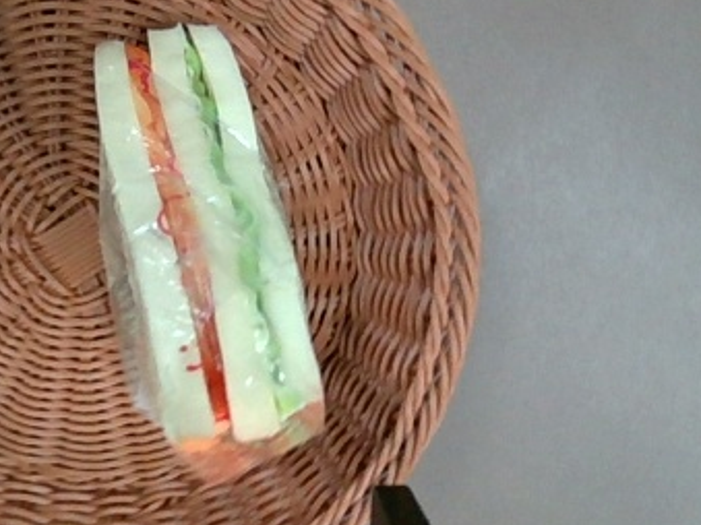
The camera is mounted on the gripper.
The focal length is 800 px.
Depth order question: does the surface at x=658, y=5 come after the sandwich @ x=203, y=267 going away from the camera?
yep

Depth of the surface at x=21, y=294 from the viewer?
0.310 m

For this image, determine the depth of the surface at x=592, y=234.
0.341 m

Guess how far the surface at x=482, y=63 is from the lens.
0.318 m

Next: the surface at x=350, y=513 or the surface at x=561, y=422, which is closer to the camera?
the surface at x=350, y=513

please estimate depth for the surface at x=687, y=120
0.332 m

